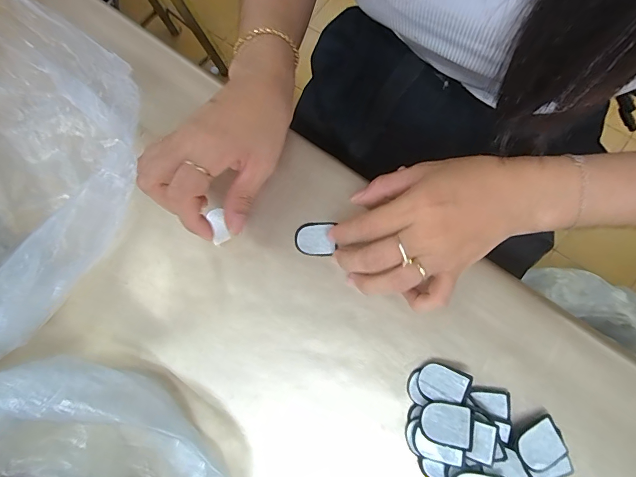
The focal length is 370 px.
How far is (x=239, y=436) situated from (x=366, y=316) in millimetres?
127

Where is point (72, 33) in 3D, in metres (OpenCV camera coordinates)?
(-0.200, -0.167, 0.301)

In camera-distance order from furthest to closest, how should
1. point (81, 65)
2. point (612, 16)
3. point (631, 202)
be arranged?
point (81, 65), point (631, 202), point (612, 16)

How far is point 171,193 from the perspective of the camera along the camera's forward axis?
230 millimetres

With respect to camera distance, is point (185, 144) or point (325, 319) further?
point (325, 319)

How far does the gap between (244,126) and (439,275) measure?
0.553ft

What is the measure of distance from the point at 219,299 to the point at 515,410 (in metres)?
0.23

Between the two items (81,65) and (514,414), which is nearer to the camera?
(514,414)

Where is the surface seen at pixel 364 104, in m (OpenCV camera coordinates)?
(0.049, -0.141, 0.390)

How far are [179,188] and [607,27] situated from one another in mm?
231

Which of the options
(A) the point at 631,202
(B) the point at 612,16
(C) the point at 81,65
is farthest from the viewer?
(C) the point at 81,65

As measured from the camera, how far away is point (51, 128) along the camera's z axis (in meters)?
0.34

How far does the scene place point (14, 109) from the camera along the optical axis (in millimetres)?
335

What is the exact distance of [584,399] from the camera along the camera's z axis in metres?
0.26

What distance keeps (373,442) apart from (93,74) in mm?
370

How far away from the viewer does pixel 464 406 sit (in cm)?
24.9

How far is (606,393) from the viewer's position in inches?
10.02

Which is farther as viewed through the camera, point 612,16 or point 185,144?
point 185,144

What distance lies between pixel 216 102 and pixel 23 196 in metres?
0.20

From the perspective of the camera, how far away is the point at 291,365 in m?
0.28

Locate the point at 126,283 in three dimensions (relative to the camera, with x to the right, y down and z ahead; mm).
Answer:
(-155, 36, 299)

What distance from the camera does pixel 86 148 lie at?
1.055 feet

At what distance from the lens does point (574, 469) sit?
245 millimetres
